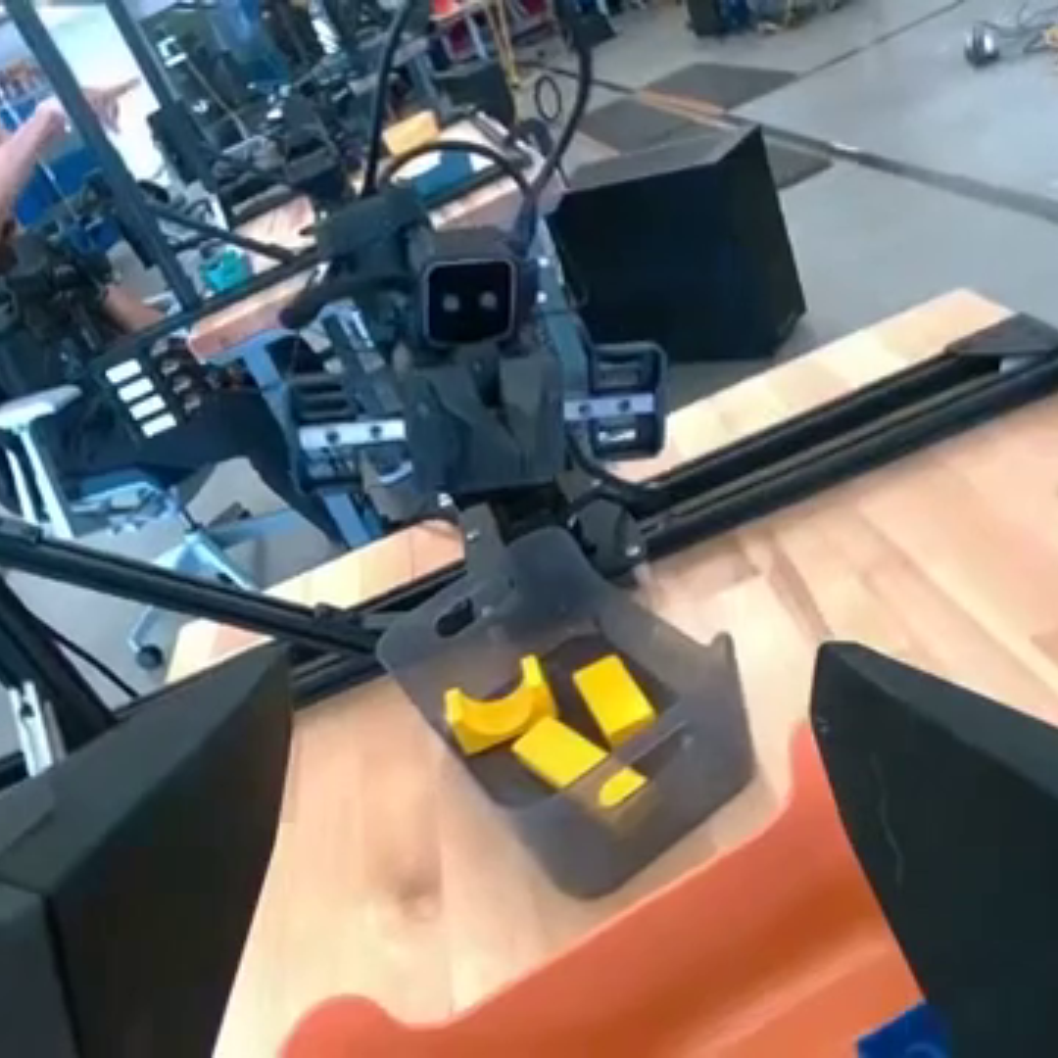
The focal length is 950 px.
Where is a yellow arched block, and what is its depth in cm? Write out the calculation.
Pixel: (486, 721)
Edges: (449, 728), (546, 685)
Apparent size = √((546 − 449)² + (728 − 685)²) = 106 px
True size ≈ 6.2 cm
Distance = focal length × true size ÷ apparent size = 950 × 6.2 ÷ 106 = 55.6 cm
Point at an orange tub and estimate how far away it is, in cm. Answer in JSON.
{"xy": [747, 968], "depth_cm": 37.9}
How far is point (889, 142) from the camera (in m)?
3.596
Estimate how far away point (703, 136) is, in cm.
253.9
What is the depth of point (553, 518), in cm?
61.0
